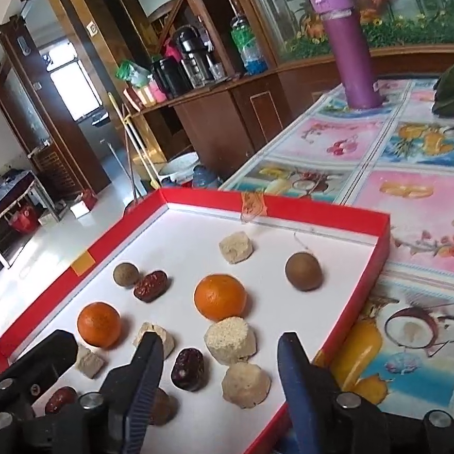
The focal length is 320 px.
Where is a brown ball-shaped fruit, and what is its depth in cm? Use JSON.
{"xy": [302, 270], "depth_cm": 19.6}
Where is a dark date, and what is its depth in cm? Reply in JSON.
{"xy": [187, 370], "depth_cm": 16.8}
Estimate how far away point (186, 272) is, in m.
0.267
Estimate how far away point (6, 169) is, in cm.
384.1
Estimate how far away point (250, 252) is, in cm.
25.1
